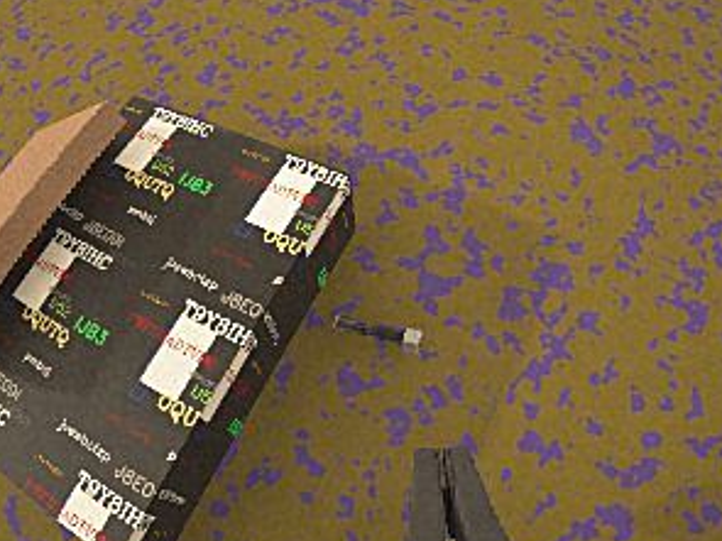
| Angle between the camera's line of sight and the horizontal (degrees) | 61 |
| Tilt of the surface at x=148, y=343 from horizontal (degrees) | 0 |
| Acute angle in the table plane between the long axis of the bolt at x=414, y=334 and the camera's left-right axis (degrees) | 17 |
